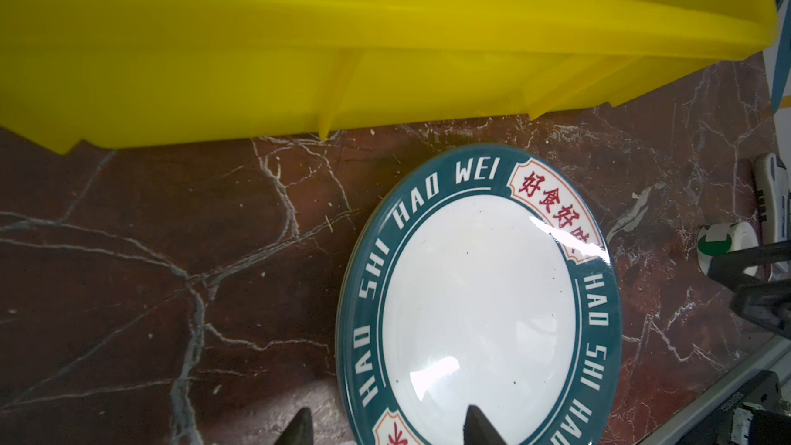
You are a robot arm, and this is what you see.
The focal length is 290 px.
Q1. Does the tape roll lie within pixel columns width / 2 to width?
A1. yes

Q2. In the camera's view, would moving the gripper a little to the left bring it sideways nearer to the tape roll?
A2. no

